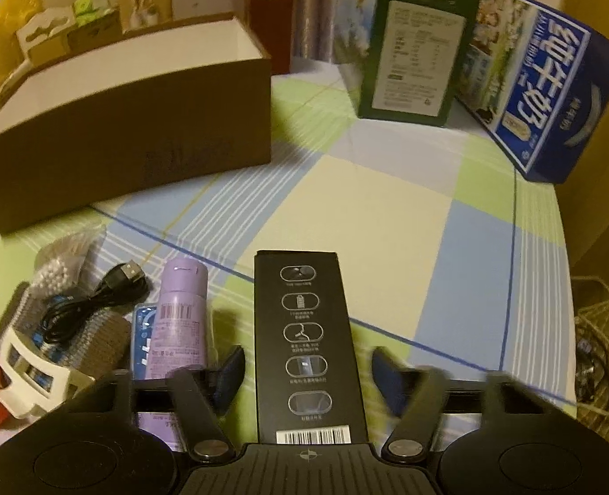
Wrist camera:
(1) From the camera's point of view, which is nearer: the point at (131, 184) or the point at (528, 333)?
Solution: point at (528, 333)
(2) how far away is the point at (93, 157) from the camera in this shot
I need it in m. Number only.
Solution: 0.253
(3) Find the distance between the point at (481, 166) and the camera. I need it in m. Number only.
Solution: 0.358
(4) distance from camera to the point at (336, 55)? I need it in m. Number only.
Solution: 0.522
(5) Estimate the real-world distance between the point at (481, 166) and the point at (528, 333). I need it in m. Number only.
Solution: 0.220
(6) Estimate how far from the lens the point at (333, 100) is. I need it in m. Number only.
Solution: 0.433
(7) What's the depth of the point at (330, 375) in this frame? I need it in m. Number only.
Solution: 0.117
